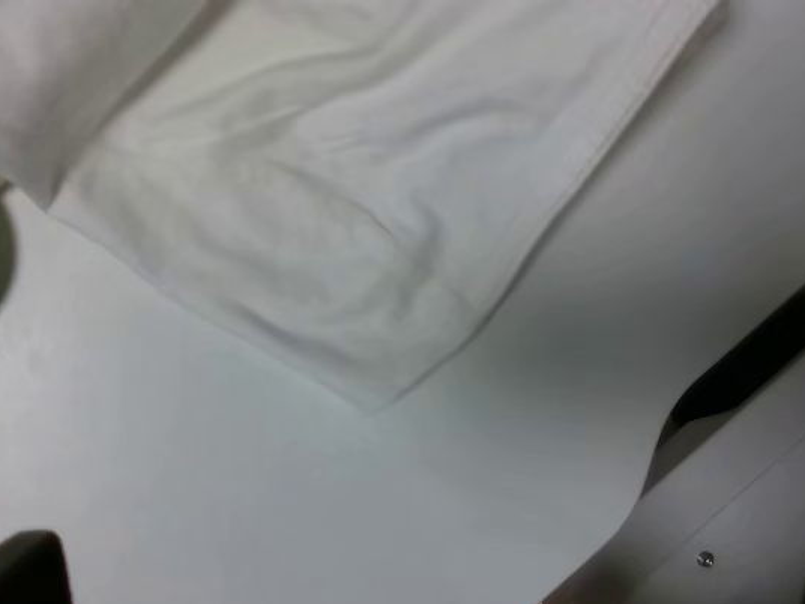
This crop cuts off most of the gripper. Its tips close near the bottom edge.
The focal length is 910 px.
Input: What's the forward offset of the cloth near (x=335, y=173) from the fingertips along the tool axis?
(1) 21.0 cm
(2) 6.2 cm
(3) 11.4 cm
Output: (1)
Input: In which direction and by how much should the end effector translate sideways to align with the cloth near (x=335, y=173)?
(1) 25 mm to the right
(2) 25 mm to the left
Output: (2)
